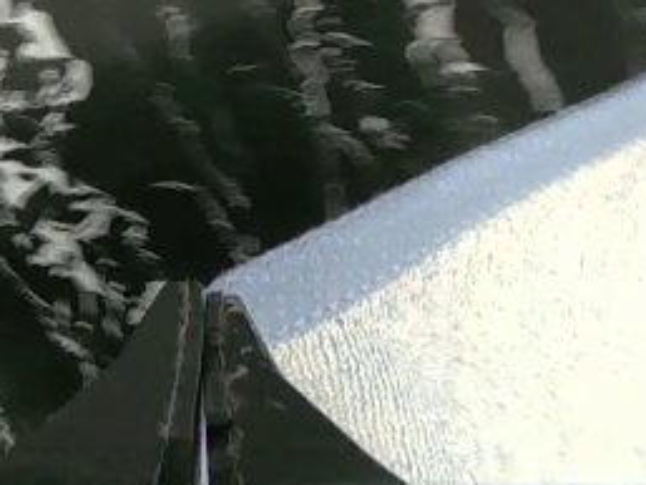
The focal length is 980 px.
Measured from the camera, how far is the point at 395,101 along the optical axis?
0.493m

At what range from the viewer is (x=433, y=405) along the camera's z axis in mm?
183

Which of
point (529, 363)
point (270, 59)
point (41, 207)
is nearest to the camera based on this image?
point (529, 363)

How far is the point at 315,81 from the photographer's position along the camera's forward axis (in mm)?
481

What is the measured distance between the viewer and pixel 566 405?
0.201 m

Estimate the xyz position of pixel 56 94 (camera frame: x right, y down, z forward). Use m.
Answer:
(-0.124, -0.069, 0.442)

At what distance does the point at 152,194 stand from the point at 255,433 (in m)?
0.370

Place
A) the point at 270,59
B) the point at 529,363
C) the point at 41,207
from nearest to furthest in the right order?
1. the point at 529,363
2. the point at 41,207
3. the point at 270,59

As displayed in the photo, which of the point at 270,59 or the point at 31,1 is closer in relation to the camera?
the point at 31,1

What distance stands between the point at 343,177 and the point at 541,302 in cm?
29.7

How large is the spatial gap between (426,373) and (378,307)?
1.8cm

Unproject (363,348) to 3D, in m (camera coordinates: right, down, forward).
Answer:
(0.006, 0.018, 0.170)

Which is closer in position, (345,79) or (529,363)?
(529,363)

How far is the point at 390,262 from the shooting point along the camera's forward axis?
0.168m

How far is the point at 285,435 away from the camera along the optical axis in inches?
3.50

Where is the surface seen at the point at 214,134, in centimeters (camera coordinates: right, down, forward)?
(-5.2, -5.2, 46.3)

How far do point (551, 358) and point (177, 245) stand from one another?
281 mm

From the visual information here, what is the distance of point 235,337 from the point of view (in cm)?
11.8

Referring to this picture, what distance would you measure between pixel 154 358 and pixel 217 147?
0.359 m

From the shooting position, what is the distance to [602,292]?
0.195m

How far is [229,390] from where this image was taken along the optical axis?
3.95 inches

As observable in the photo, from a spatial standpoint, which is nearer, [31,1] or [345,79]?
[31,1]

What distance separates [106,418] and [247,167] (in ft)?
1.242
